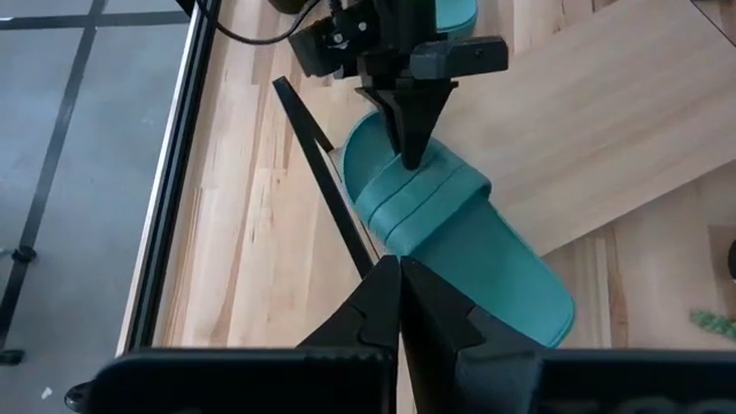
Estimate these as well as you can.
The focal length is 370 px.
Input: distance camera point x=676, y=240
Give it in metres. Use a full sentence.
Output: The camera is separated from point x=676, y=240 by 0.37 metres.
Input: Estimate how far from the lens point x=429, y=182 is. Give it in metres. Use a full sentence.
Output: Seen from the camera, point x=429, y=182 lies at a depth of 0.32 metres.
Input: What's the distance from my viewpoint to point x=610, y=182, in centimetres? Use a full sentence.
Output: Point x=610, y=182 is at a depth of 36 centimetres.
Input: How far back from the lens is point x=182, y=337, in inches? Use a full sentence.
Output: From the lens, point x=182, y=337 is about 17 inches away.
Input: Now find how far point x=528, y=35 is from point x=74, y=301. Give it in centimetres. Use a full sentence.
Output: The straight-line distance between point x=74, y=301 and point x=528, y=35 is 178 centimetres.
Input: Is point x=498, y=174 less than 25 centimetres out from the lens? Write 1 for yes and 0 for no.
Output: 0
